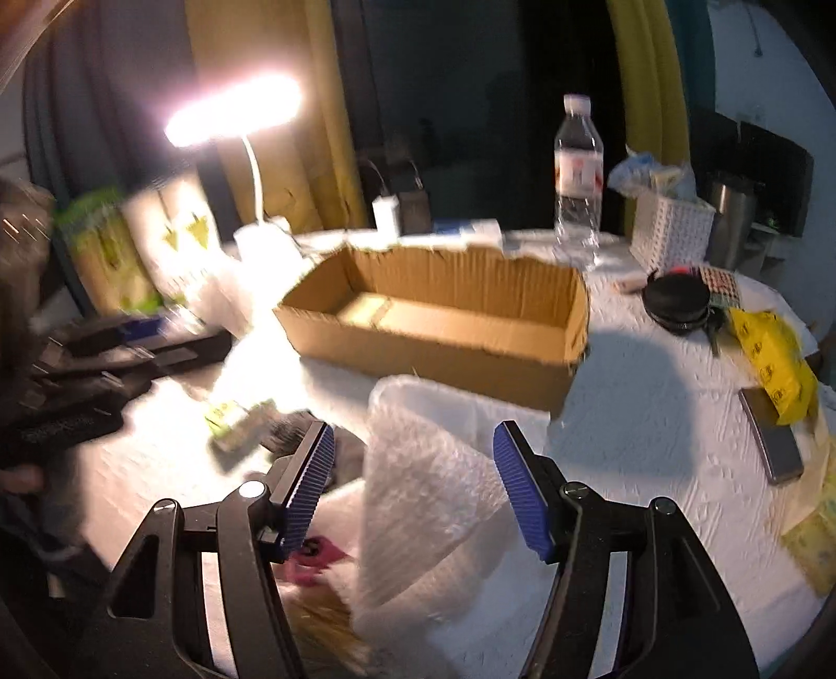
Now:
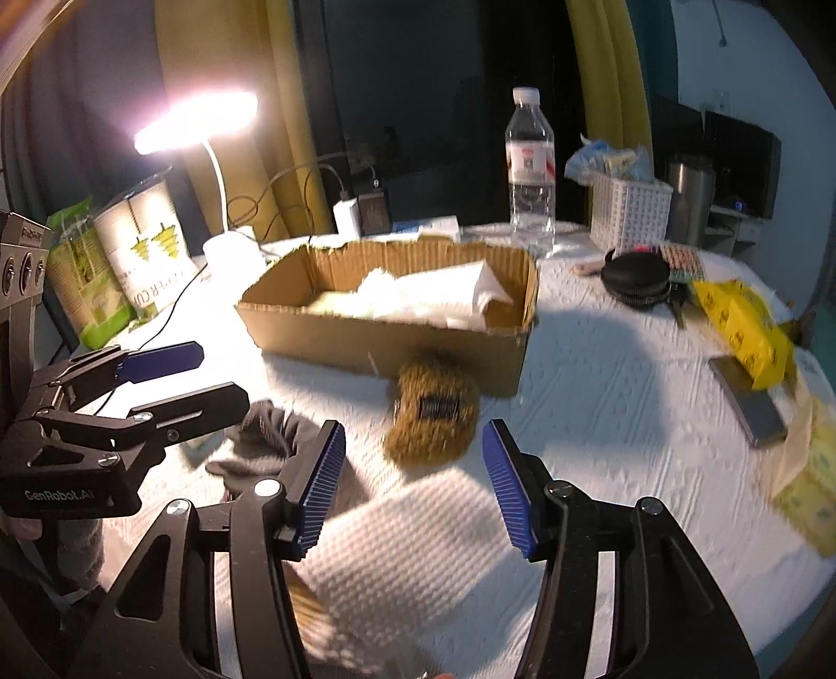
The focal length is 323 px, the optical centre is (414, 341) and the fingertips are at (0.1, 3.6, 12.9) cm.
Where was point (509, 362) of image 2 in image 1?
[555, 387]
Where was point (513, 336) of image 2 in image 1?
[566, 365]
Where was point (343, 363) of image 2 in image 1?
[385, 374]
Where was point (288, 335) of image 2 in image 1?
[330, 343]
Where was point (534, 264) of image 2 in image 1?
[584, 285]
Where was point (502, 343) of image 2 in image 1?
[553, 372]
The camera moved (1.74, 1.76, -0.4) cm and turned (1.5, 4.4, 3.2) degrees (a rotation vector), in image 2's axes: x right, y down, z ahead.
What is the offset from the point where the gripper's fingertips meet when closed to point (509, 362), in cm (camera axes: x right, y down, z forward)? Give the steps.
Match in image 1: (555, 387)
Lens distortion: too large to triangulate
Depth by eye ≈ 19.9 cm
Right of the camera ≈ 6.1 cm
Down from the camera ≈ 1.4 cm
Offset = (right, down, depth) − fingertips = (6.1, 1.4, 19.9) − (0.1, 3.6, 12.9) = (6.0, -2.2, 7.0) cm
If I closed now, would that point be between the fingertips? no
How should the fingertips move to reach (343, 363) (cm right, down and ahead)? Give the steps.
Match in image 1: (385, 374)
Lens distortion: small
With the camera's turn undone = (385, 374) rotated by (-1.5, -4.4, -3.2) degrees = (362, 385)
Shift in y = 385 − 363 = 22 px
Pixels from centre = 385 − 341 = 44 px
Depth = (focal length × move down − pixels from centre × move ahead) / shift = (323 × 1.76 − 44 × (-0.4)) / 22 = (568.48 − (-17.6)) / 22 = 586.08 / 22 = 26.6 cm
Right of the camera = (x − centre x) × depth / focal length = (343 − 414) × 26.6 / 323 = -5.8 cm
Down from the camera = (y − centre y) × depth / focal length = (363 − 341) × 26.6 / 323 = 1.8 cm
Offset = (right, down, depth) − fingertips = (-5.8, 1.8, 26.6) − (0.1, 3.6, 12.9) = (-5.9, -1.8, 13.7) cm
If I closed now, would that point be between the fingertips? no
